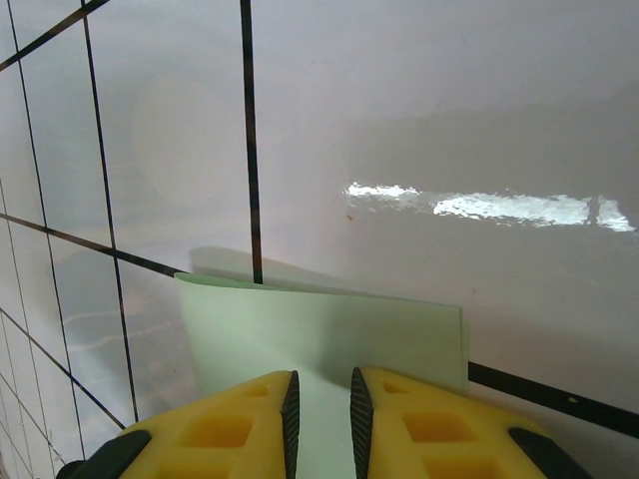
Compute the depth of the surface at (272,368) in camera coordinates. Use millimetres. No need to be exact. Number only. 116
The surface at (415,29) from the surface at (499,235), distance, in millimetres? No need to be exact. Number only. 40
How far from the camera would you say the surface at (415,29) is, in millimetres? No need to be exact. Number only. 71
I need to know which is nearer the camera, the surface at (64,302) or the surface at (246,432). surface at (246,432)
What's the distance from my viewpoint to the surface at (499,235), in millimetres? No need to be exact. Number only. 67
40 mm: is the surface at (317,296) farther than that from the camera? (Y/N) Y.
